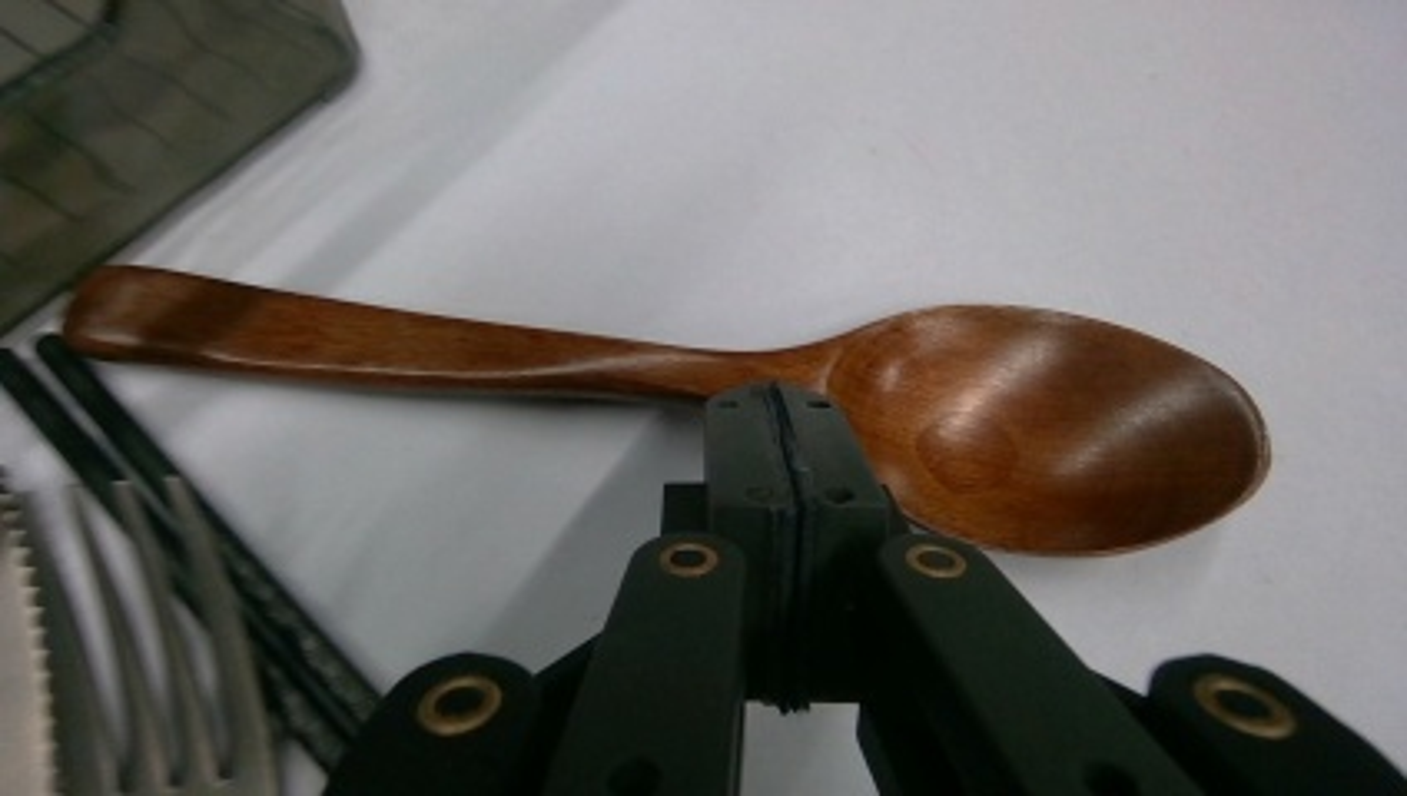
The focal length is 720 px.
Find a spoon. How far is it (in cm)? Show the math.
Pixel: (1063, 439)
Edges: (68, 323), (1265, 456)
Size in the image = √((1265 − 68)² + (456 − 323)²) = 1204 px
Real size ≈ 17.8 cm
Distance from the camera = focal length × real size / size in the image = 720 × 17.8 / 1204 = 10.6 cm
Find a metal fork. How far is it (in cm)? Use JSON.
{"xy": [164, 754], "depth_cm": 9.8}
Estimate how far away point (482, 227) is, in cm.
13.6
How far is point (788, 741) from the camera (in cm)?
10.5
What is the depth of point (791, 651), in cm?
7.6
